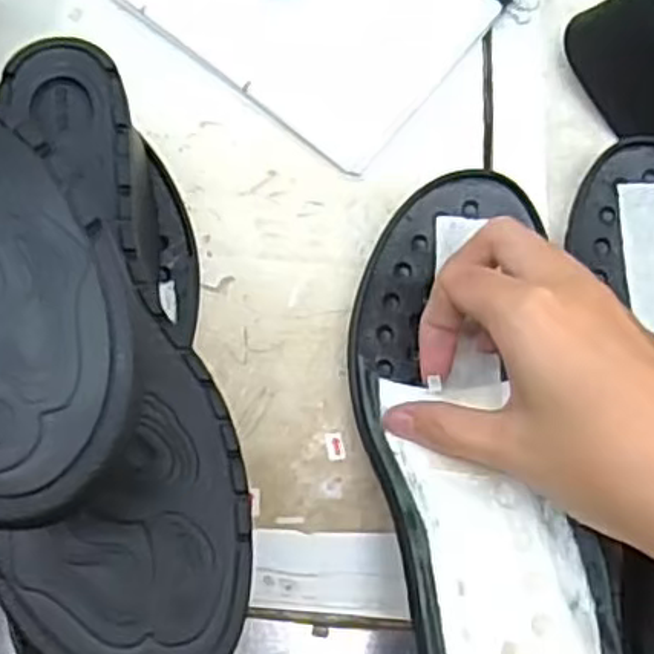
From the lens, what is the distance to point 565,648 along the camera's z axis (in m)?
0.320

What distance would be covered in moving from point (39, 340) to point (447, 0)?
0.322m

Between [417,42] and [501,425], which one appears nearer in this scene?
[501,425]

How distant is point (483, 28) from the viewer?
0.458 meters

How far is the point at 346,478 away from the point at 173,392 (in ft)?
0.342

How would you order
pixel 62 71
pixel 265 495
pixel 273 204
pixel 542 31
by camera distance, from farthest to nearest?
pixel 542 31, pixel 273 204, pixel 265 495, pixel 62 71

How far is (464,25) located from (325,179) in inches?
4.67

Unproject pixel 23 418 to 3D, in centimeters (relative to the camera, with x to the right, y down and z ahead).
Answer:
(-7.7, 2.3, 22.3)

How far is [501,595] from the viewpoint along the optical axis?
1.120ft

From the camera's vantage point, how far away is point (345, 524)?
0.373 metres

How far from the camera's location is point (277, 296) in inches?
15.78

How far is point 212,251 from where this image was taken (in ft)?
1.328

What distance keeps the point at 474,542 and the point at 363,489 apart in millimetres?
51

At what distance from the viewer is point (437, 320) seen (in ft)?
1.199

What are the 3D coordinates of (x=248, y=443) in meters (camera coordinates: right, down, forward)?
(-0.033, 0.049, 0.379)

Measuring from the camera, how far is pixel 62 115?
0.333 meters

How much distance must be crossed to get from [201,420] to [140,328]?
0.128 ft

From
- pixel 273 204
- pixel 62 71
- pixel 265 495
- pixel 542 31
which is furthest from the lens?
pixel 542 31

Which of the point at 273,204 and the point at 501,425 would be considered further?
the point at 273,204

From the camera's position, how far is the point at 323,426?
1.261 ft

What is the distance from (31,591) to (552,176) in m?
0.305

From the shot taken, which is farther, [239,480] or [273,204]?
[273,204]

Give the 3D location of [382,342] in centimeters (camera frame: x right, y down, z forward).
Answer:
(2.4, 0.6, 38.9)
